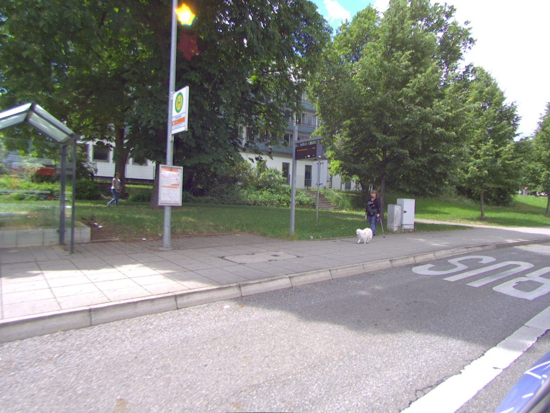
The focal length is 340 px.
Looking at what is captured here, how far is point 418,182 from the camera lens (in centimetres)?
1593

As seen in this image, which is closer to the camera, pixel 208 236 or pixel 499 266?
pixel 499 266

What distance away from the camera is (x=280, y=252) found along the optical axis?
301 inches

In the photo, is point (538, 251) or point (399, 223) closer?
point (538, 251)

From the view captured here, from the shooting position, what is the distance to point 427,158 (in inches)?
562

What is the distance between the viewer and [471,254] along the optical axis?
954 cm

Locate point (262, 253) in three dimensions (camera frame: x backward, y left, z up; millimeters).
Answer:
(-7485, 294, -991)

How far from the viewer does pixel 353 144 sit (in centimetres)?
1700

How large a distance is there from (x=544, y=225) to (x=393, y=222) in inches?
458

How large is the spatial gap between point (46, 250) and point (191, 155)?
7308 mm

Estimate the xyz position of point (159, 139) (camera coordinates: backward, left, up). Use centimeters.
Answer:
(-1308, 451, 251)

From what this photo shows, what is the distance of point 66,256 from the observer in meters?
6.47

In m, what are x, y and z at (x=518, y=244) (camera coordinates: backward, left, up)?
(-11.86, -8.21, -1.24)

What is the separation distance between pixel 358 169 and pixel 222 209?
256 inches

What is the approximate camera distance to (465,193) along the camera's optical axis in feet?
107

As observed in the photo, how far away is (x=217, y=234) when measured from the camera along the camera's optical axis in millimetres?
10399

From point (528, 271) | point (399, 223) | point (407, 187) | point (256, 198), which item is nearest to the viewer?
point (528, 271)

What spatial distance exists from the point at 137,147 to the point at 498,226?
1716 cm

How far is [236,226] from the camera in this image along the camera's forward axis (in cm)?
1157

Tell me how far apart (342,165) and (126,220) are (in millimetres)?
10281

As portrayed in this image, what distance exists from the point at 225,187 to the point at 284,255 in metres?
18.7

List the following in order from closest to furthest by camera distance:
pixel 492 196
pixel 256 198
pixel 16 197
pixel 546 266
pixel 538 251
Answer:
pixel 546 266, pixel 538 251, pixel 16 197, pixel 256 198, pixel 492 196

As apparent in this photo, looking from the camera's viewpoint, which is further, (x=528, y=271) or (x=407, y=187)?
(x=407, y=187)
